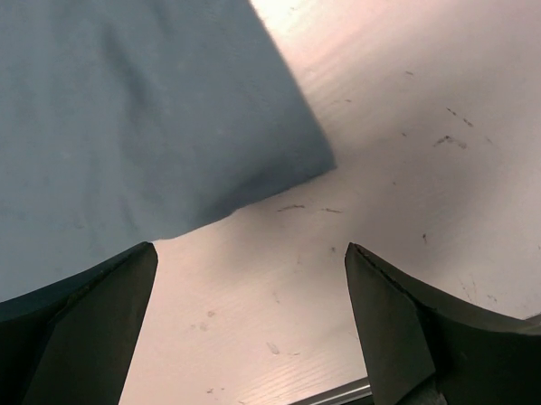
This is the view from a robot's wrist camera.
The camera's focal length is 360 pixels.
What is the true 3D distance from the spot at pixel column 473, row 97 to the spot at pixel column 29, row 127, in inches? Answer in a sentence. The segment joining the spot at pixel column 473, row 97 and the spot at pixel column 29, row 127 has a length of 9.0 inches.
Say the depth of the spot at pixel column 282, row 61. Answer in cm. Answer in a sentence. Looking through the camera, the spot at pixel column 282, row 61 is about 16.5 centimeters away.
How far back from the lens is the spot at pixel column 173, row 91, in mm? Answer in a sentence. The distance between the lens and the spot at pixel column 173, row 91 is 177 millimeters.
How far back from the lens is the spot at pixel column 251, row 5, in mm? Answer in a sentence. The spot at pixel column 251, row 5 appears at a camera distance of 157 millimeters.
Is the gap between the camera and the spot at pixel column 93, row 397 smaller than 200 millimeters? yep
